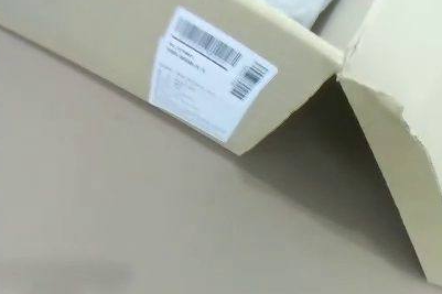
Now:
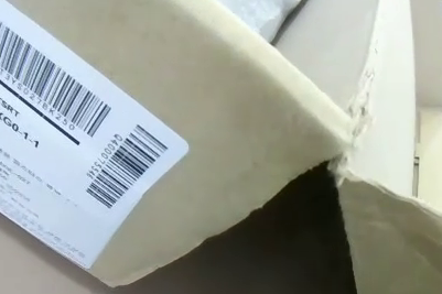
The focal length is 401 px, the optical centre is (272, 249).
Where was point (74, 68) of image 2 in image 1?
[223, 38]
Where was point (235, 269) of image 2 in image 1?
[319, 148]
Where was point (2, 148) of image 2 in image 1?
[180, 73]
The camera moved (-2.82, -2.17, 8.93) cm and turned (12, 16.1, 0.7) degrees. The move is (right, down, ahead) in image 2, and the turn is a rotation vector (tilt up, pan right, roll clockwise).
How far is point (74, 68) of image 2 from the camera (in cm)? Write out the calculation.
Match in image 1: (223, 38)
Lens distortion: too large to triangulate
Depth ~ 5.8 cm
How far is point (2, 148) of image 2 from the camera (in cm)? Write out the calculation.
Match in image 1: (180, 73)
Lens distortion: too large to triangulate
Depth ~ 8.2 cm
